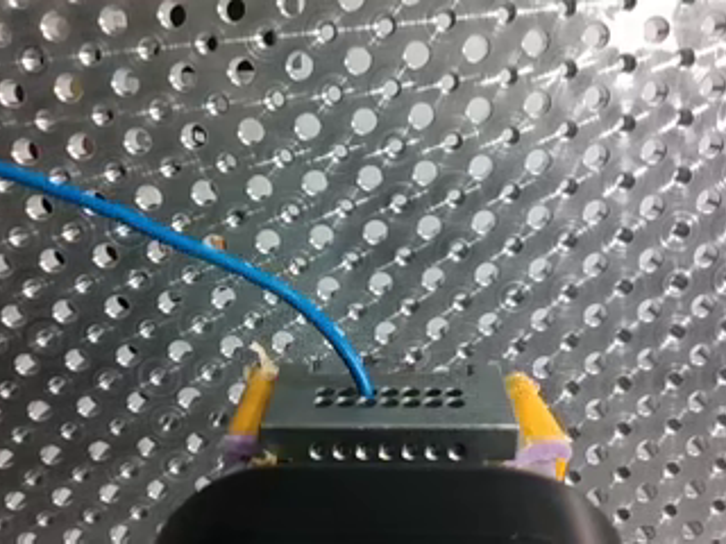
From the camera, how far is the worktop at pixel (636,171) (cm)? Leave out the unit.
24.1
Are the camera and the spot at (649,200) separated by more than 12 cm?
yes
distance camera the spot at (452,275)
Answer in cm. Leave out the unit.
25.3
